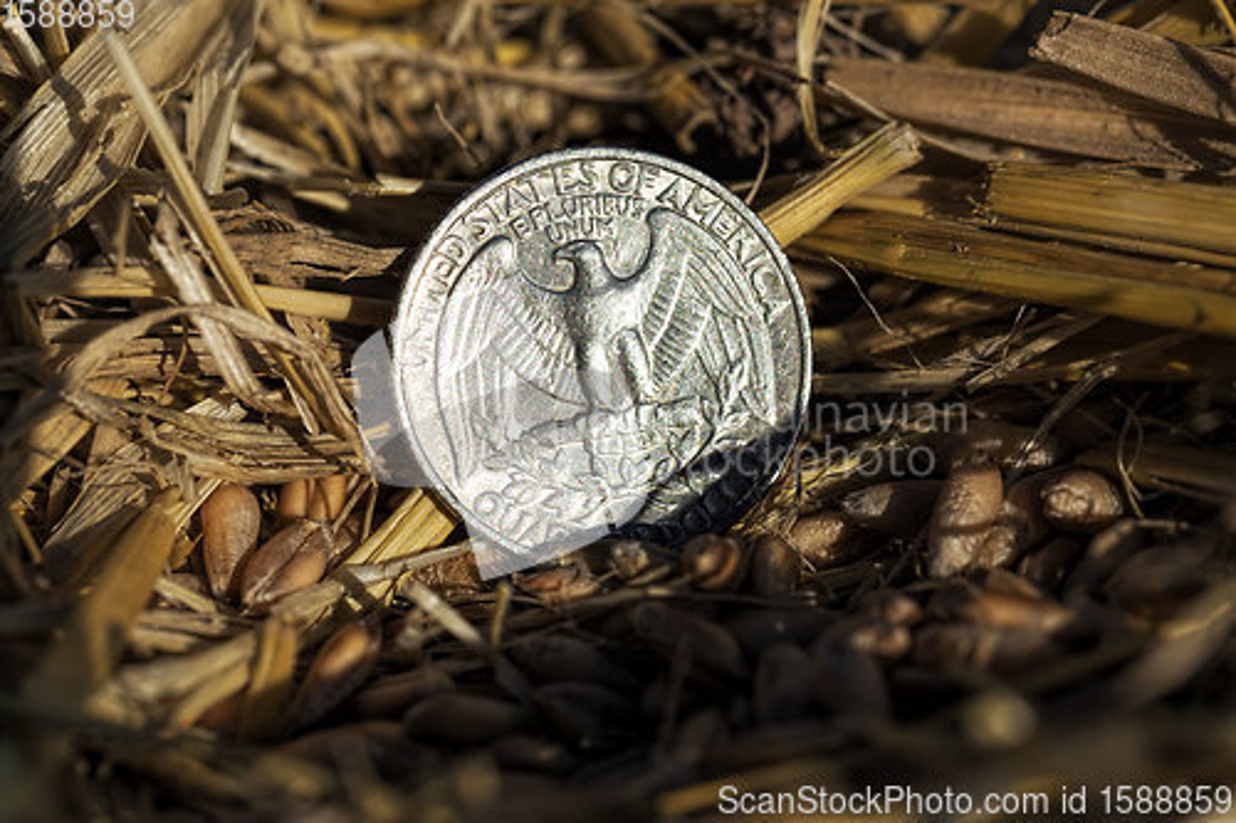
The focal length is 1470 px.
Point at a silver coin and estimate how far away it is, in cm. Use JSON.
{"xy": [601, 357], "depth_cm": 8.8}
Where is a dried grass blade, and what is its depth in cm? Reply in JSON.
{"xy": [221, 250], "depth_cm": 8.1}
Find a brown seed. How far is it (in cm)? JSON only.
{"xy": [982, 648], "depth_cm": 7.1}
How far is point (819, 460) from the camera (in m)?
0.090
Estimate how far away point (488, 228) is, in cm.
8.6
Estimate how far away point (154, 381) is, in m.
0.088
